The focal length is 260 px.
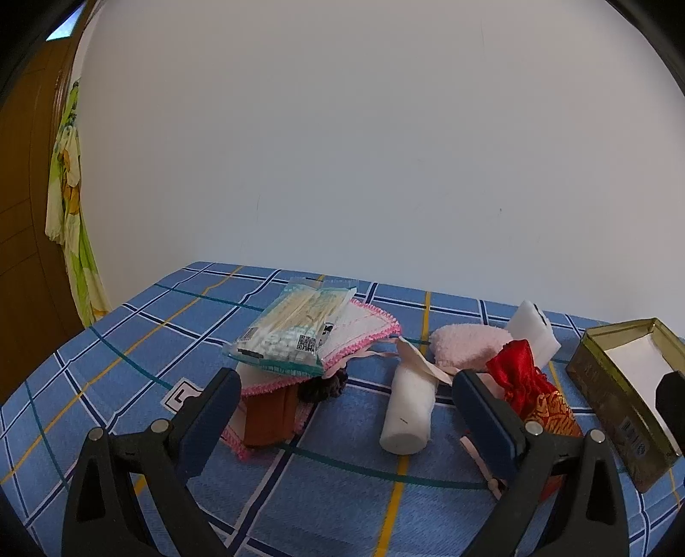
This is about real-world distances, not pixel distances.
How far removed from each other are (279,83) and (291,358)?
1.332 ft

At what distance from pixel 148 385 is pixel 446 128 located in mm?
454

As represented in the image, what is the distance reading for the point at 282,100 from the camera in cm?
31.7

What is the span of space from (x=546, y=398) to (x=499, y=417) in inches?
2.94

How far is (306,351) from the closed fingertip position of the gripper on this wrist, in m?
0.020

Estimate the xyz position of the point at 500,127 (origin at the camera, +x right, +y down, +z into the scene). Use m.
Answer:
(0.205, -0.217, 0.249)

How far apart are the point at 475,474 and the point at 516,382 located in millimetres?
79

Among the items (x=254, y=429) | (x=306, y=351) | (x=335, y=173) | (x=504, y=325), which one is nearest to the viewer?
(x=306, y=351)

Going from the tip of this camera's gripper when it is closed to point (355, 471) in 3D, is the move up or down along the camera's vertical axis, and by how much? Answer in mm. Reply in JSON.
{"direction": "down", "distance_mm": 83}

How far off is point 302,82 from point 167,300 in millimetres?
389

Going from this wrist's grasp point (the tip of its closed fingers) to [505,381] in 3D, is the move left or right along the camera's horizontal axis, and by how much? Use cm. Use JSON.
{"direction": "right", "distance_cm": 8.9}

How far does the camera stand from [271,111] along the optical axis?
33.0cm

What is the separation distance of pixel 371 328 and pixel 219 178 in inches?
16.06

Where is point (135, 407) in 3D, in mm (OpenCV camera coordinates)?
(-192, 105, 170)

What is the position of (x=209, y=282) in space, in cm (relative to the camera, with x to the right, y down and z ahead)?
(-22.4, -1.9, 40.0)

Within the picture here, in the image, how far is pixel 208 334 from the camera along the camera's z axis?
10.86 inches

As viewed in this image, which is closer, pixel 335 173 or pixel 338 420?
pixel 338 420

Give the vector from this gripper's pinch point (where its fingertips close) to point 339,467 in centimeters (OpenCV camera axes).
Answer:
(-0.2, 8.1, 1.8)

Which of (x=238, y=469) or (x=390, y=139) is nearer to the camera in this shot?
(x=238, y=469)

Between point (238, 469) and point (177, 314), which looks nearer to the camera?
point (238, 469)

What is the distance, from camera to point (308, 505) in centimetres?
12.2

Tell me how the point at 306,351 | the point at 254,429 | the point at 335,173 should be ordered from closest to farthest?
the point at 306,351 < the point at 254,429 < the point at 335,173

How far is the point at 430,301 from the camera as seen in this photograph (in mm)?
349

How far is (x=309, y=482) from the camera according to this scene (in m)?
0.138

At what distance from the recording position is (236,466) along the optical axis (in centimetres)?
14.2

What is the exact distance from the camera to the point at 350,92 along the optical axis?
28.9cm

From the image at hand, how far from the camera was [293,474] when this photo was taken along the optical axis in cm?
14.2
